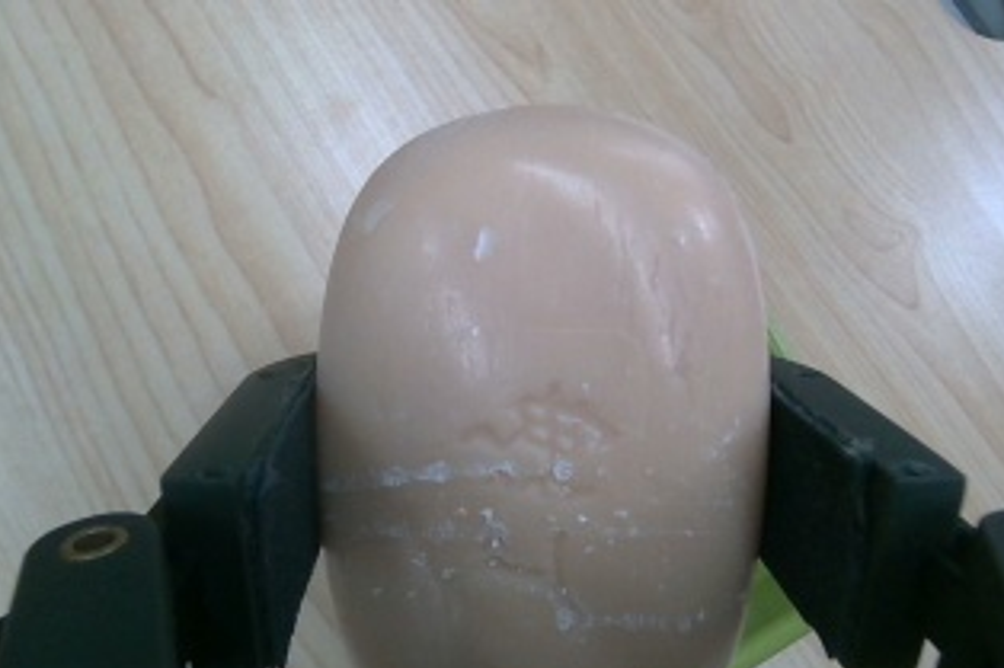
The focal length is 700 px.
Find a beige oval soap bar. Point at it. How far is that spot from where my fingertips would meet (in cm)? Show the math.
Where the fingertips would meet: pixel (545, 436), depth ≈ 11.2 cm
Beige oval soap bar: pixel (545, 385), depth ≈ 7.9 cm
Forward = object depth - fingertip depth = 7.9 - 11.2 = -3.3 cm
Right of the fingertips ≈ -0.3 cm
Down from the fingertips ≈ -0.8 cm
Distance = sqrt(forward^2 + right^2 + down^2) = sqrt((-3.3)^2 + (-0.3)^2 + (-0.8)^2) = 3.4 cm
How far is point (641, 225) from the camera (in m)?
0.08
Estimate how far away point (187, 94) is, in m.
0.20
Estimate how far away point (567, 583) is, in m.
0.08
